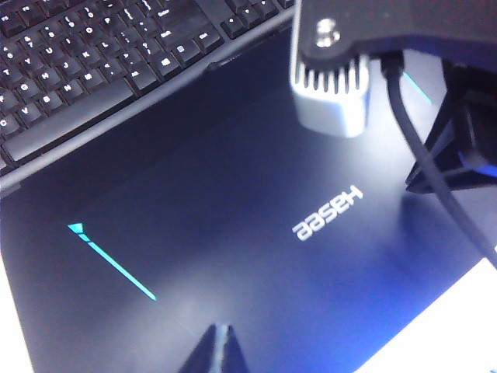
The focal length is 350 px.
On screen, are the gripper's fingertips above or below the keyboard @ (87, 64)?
below
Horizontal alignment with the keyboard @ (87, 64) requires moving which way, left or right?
left
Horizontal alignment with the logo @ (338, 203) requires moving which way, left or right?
right
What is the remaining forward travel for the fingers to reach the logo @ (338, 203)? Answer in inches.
roughly 6.0 in
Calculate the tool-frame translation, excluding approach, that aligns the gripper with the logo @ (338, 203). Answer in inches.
2.7 in to the right, then 2.1 in down
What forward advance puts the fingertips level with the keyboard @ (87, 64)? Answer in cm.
roughly 25.6 cm
